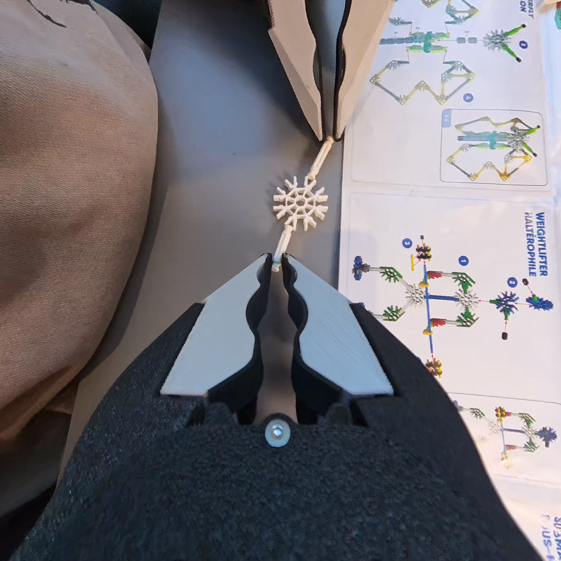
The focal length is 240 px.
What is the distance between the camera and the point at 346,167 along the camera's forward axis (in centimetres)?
16.8

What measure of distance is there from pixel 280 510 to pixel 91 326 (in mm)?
149

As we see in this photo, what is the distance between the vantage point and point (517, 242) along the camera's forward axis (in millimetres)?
158

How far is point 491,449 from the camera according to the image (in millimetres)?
143

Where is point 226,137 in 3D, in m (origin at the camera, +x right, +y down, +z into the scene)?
(-0.040, -0.106, 0.174)

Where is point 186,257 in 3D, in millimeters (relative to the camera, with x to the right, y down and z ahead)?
(-65, -16, 164)

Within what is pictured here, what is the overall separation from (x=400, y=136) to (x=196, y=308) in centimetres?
18.3

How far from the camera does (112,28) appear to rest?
6.06 inches

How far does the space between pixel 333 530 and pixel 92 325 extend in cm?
15.7

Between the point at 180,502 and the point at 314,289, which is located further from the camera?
the point at 314,289

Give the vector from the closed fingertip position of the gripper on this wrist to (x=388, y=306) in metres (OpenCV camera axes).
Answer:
(0.072, 0.032, 0.003)

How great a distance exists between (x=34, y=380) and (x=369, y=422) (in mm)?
164

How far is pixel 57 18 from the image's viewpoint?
11.9 cm

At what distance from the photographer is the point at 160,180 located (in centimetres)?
17.2

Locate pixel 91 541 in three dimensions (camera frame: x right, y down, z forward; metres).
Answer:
(-0.031, 0.042, 0.038)

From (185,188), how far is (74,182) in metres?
0.064

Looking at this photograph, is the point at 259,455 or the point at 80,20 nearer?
the point at 259,455

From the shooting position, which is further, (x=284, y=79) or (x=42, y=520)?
(x=284, y=79)

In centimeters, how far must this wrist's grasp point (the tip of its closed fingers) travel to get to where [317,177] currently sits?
6.7

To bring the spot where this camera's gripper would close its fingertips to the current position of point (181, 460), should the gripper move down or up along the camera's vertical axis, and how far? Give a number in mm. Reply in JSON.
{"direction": "down", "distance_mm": 51}

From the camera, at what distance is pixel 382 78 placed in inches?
6.92

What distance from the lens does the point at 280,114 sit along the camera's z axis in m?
0.175

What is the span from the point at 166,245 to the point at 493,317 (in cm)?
22.4

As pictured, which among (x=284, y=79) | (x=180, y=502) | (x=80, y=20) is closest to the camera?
(x=180, y=502)

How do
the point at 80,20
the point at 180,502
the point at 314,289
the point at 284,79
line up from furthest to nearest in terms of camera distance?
the point at 284,79, the point at 80,20, the point at 314,289, the point at 180,502

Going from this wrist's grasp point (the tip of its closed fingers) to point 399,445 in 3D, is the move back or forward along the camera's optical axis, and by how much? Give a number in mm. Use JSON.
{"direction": "back", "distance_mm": 103}

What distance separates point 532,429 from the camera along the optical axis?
0.144 meters
